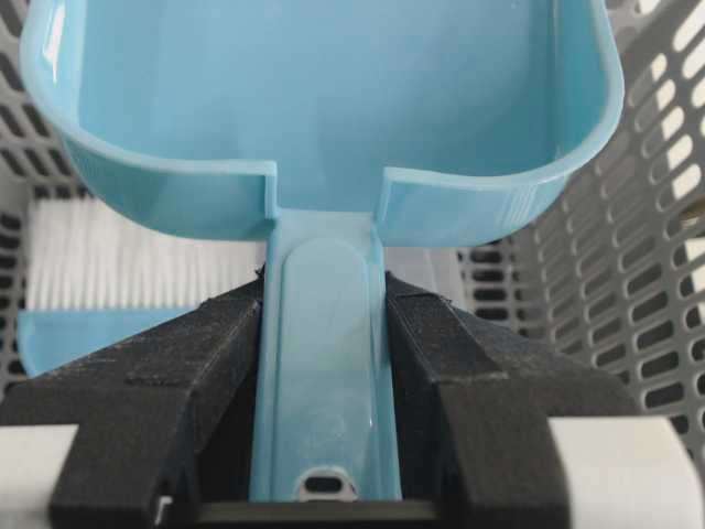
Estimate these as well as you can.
From the lens, pixel (642, 22) is about 373 mm away.
From the lens, pixel (486, 278) is about 491 mm away.
From the lens, pixel (281, 260) is about 143 mm away.
From the lens, pixel (109, 247) is about 382 mm away.
From the lens, pixel (661, 192) is about 371 mm away.
From the lens, pixel (109, 255) is about 380 mm away.
The distance between the lens and pixel (35, 240) is 382 mm.
